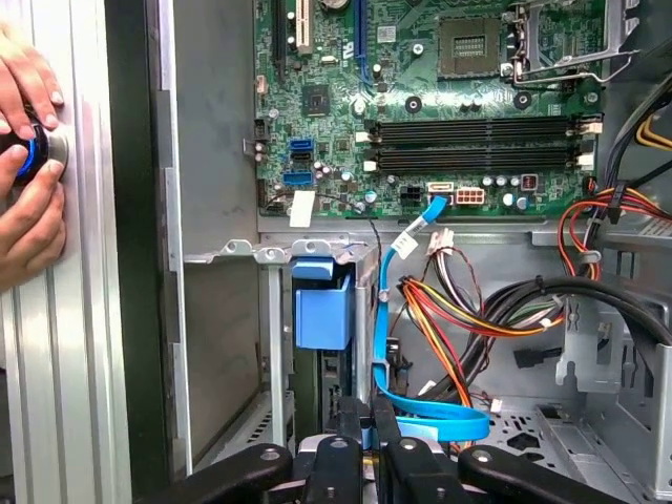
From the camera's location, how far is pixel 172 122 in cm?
17.5

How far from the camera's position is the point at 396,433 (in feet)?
0.411

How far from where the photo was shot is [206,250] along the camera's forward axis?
0.854 feet

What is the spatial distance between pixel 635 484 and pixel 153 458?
10.14 inches

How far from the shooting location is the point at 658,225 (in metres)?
0.250

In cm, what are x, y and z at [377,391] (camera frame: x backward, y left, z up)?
(-24.6, -2.5, -7.9)

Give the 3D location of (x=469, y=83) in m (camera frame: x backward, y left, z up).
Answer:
(-0.295, -0.096, 0.124)

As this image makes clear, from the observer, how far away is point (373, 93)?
0.307 meters

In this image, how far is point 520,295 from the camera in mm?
266

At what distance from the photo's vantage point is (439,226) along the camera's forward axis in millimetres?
315

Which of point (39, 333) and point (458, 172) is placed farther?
point (39, 333)

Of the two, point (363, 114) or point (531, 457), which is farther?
point (363, 114)

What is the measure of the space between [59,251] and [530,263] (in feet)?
1.329

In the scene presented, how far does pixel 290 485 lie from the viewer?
101 millimetres

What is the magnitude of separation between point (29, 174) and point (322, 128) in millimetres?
255

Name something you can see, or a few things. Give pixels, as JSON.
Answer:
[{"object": "light blue data cable", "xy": [382, 306]}]

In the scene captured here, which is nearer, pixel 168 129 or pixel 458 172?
pixel 168 129

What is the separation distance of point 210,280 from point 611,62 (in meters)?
0.289
